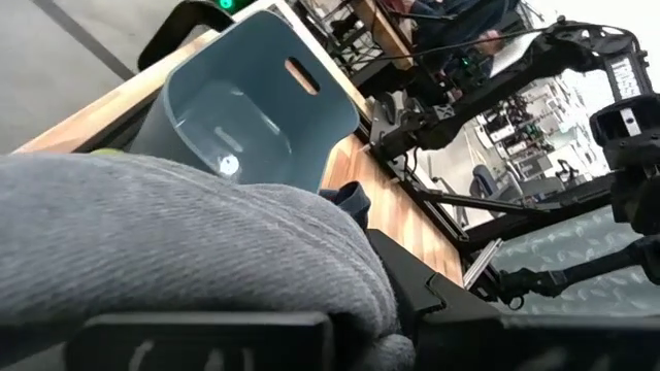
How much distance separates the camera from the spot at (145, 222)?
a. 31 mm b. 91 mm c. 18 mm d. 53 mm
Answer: d. 53 mm
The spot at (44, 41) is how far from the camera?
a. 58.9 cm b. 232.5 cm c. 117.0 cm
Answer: c. 117.0 cm
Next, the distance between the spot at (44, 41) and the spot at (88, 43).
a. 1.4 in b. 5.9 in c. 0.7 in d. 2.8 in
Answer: b. 5.9 in
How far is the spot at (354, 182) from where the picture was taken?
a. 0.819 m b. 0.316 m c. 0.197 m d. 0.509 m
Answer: d. 0.509 m
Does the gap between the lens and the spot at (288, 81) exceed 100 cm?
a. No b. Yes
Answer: a. No
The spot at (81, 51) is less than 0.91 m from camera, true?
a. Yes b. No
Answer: b. No
